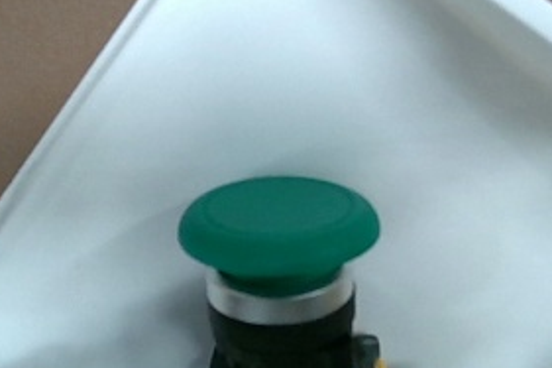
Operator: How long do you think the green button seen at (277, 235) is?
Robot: 40 millimetres
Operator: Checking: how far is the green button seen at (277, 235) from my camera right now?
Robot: 149 millimetres
